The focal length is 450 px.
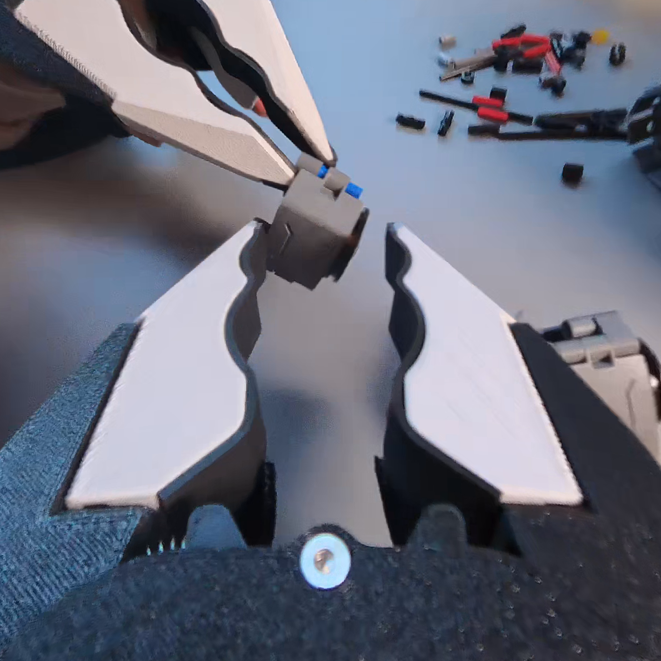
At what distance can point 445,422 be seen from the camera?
7.5 centimetres

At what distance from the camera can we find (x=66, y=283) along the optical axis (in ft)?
0.766

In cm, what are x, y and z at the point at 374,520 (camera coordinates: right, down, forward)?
(1.6, 6.6, 17.2)

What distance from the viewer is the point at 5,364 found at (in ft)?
0.725

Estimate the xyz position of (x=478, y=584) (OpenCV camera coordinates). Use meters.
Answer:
(0.016, 0.027, 0.054)

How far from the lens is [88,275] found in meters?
0.233

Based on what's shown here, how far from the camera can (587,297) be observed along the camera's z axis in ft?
0.615

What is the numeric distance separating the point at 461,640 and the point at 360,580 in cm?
1.1

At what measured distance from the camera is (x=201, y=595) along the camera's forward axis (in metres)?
0.053

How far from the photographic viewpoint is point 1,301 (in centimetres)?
23.6

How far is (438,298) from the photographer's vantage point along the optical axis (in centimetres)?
10.1

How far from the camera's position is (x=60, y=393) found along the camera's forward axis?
0.259ft

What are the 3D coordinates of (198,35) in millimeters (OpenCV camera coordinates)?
(-51, -115, 159)

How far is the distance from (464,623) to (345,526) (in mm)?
127

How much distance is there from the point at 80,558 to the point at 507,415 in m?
0.064
